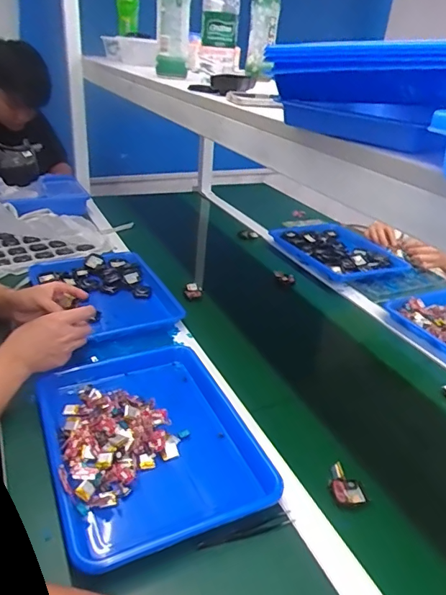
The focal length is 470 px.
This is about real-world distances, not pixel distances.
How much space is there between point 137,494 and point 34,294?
1.234ft

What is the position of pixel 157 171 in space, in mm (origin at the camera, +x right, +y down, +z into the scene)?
(-297, -570, 2110)

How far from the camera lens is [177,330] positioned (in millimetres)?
869

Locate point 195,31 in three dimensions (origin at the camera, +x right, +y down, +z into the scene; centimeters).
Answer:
(-5.7, -55.1, 96.9)

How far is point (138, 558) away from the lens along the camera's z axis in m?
0.473

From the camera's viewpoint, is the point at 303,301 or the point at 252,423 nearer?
the point at 252,423

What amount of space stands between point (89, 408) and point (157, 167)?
1599 millimetres

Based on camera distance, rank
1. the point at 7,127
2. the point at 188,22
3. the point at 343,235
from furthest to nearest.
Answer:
the point at 7,127, the point at 343,235, the point at 188,22

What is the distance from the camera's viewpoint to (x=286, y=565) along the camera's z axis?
1.779 feet

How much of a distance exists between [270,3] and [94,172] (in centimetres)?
141.2

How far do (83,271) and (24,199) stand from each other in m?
0.416

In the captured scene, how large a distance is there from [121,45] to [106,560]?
121.5cm

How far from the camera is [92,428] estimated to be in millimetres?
613

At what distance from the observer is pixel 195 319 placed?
3.317 ft

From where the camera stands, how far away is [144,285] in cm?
99.1

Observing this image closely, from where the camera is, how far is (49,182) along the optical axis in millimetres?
1409

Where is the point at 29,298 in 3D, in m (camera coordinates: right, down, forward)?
(-0.317, 0.002, 0.767)

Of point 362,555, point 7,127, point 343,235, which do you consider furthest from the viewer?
point 7,127

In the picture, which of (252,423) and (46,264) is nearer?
(252,423)

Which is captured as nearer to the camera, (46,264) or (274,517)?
(274,517)

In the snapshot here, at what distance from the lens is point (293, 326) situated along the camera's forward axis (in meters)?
1.081

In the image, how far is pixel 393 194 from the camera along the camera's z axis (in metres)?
0.398

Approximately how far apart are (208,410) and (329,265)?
56.8cm
